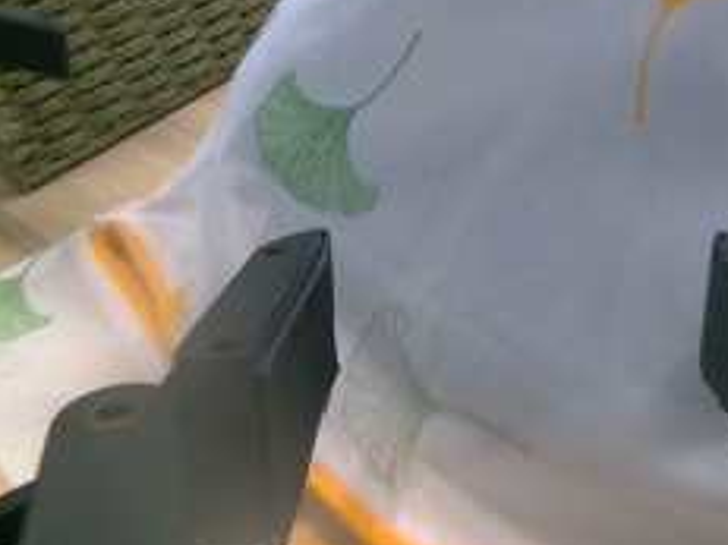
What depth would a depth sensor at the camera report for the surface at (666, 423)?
153 mm
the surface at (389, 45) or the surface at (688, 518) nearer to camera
The surface at (688, 518)
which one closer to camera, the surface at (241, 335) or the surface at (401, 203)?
The surface at (241, 335)
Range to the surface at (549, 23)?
172 mm
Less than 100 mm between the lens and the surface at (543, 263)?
No
